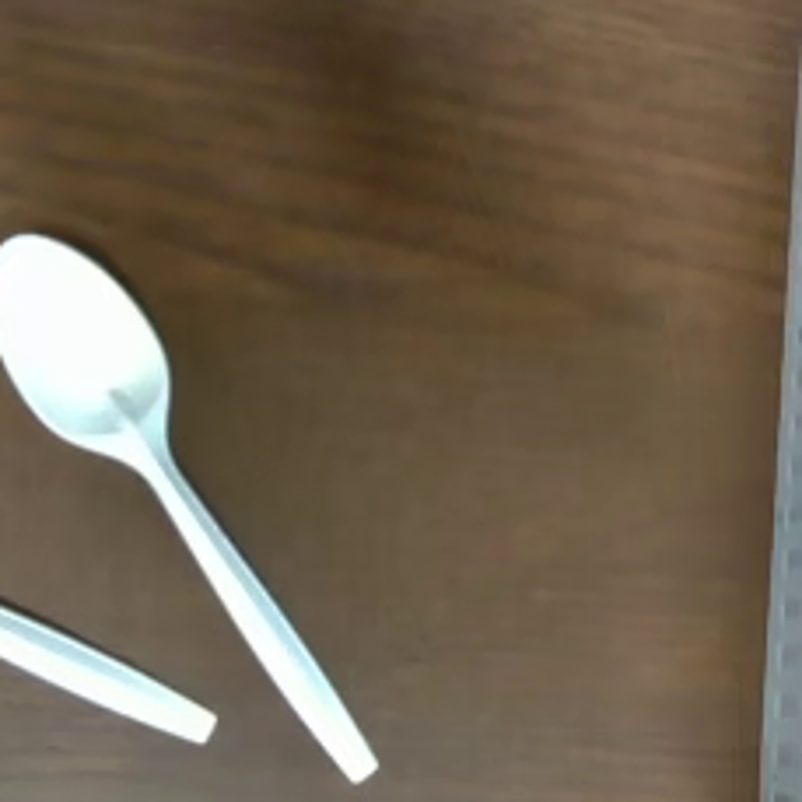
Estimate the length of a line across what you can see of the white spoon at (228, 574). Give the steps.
Actual size ≈ 17.3 cm
Edges: (7, 242), (362, 775)
Size in the image = √((362 - 7)² + (775 - 242)²) = 640 px
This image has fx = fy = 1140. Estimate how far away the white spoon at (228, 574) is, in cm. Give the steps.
Distance = focal length · actual size / size in the image = 1140 · 17.3 / 640 = 30.8 cm
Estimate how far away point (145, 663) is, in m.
0.300
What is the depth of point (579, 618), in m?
0.325
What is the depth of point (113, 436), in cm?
30.3
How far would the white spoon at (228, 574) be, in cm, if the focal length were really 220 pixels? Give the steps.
Distance = focal length · actual size / size in the image = 220 · 17.3 / 640 = 5.9 cm
